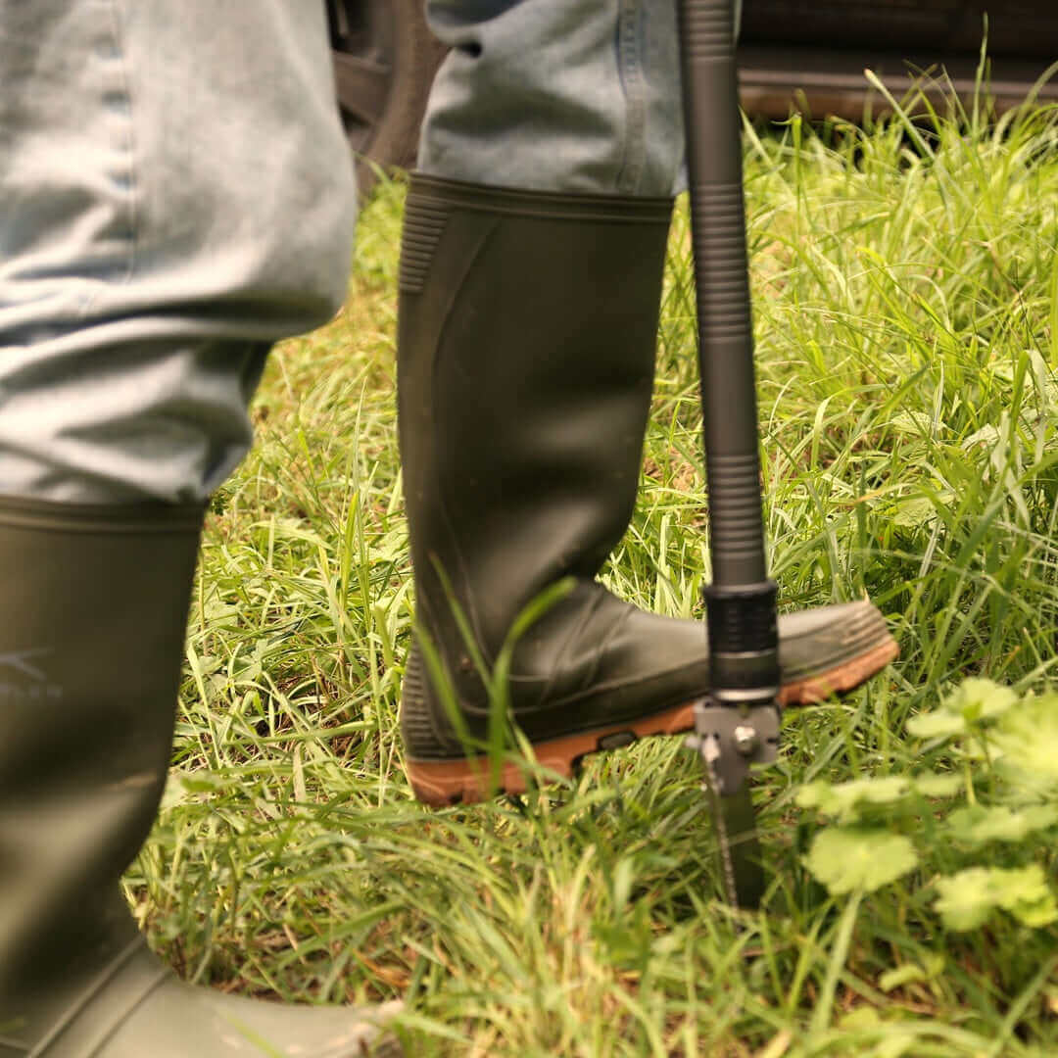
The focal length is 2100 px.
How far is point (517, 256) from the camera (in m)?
1.209
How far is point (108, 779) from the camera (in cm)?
112.0
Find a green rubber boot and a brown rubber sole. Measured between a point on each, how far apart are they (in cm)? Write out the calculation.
Green rubber boot: at (546, 480), depth ≈ 125.6 cm
Brown rubber sole: at (615, 737), depth ≈ 126.0 cm
Gap in the image plane ≈ 15.9 cm
Depth gap = 126.0 − 125.6 = 0.4 cm
Total distance = √(gap in the image plane² + depth gap²) = √(15.9² + 0.4²) = 15.9 cm
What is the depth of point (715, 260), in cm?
115.3
